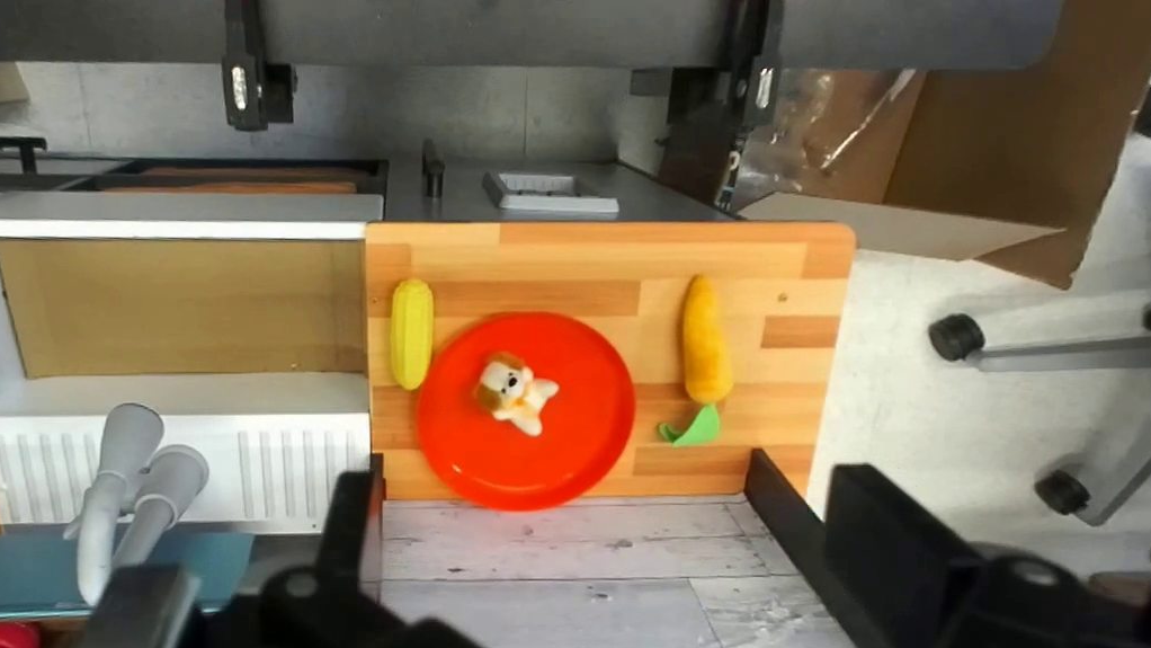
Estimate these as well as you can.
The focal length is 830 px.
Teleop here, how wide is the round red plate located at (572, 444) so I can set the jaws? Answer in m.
0.177 meters
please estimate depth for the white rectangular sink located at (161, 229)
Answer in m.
0.660 meters
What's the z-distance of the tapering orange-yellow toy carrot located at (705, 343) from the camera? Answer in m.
0.638 meters
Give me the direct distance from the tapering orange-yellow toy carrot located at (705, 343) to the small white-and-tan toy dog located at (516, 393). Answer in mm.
153 millimeters
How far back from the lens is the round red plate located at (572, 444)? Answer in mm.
680 millimeters
